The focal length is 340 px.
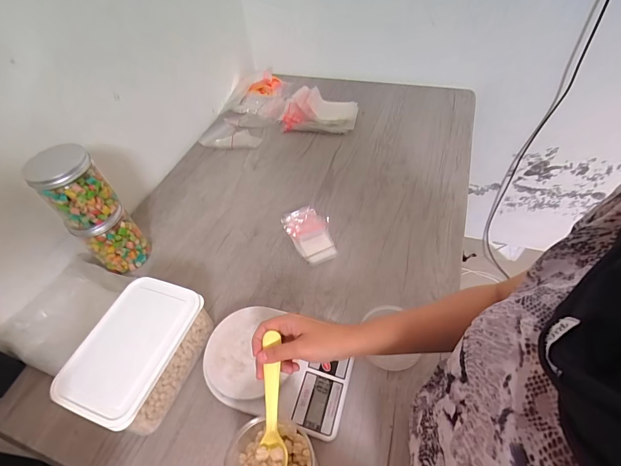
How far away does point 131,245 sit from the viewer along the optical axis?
0.63 m

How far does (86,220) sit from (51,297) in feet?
0.47

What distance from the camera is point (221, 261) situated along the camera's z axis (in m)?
0.65

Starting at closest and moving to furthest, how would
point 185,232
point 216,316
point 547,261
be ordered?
point 547,261, point 216,316, point 185,232

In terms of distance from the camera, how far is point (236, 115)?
3.156 feet

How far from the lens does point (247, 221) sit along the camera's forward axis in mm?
717

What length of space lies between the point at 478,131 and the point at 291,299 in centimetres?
82.5

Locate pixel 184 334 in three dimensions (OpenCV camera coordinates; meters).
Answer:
(-0.174, 0.139, 0.465)

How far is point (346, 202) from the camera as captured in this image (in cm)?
72.4

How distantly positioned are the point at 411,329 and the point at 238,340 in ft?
0.84

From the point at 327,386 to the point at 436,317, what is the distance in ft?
0.62

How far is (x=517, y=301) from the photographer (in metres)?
0.26

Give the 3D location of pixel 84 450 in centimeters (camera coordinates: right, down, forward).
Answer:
(-30.8, 29.7, 46.0)

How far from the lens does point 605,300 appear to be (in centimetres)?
18.6

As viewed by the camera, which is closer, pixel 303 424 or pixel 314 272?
pixel 303 424

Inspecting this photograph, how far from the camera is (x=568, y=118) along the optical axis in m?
0.95

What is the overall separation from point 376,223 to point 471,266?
1023 millimetres

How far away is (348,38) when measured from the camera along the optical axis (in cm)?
84.2

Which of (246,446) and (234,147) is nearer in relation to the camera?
(246,446)

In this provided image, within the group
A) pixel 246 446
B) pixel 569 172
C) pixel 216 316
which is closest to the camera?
pixel 246 446

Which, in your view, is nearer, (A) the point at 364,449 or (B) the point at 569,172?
(A) the point at 364,449

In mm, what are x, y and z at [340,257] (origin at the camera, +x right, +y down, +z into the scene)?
(56, 45, 622)

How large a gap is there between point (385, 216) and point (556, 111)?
2.159 feet
